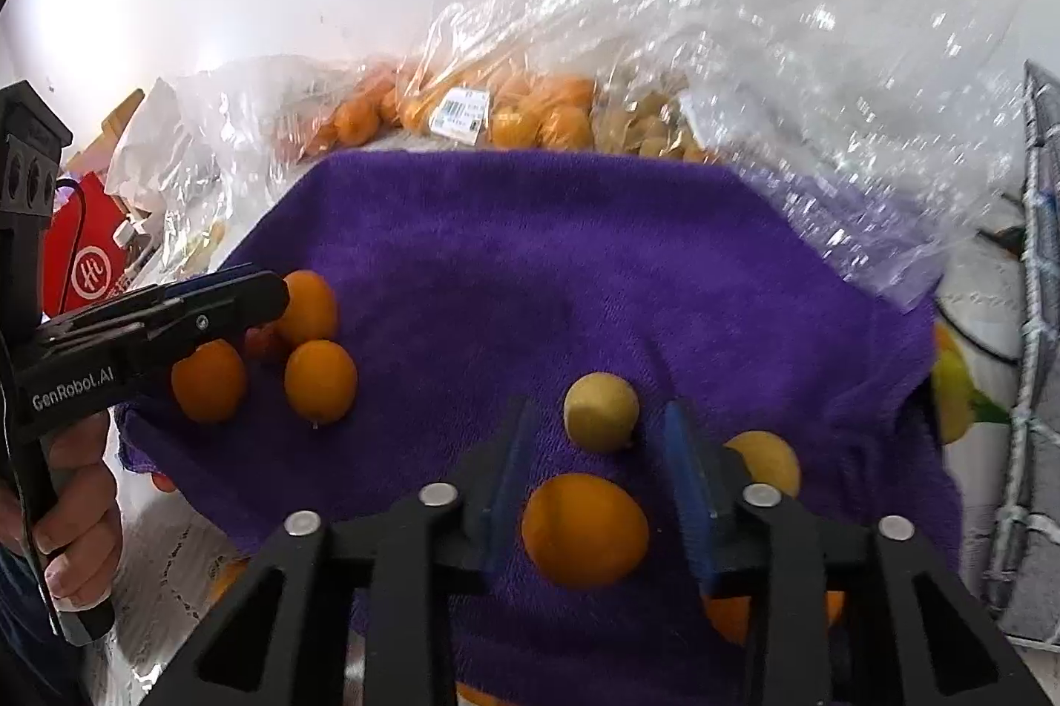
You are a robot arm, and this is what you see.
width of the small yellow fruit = 0.9 inches
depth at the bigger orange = 4.0 inches
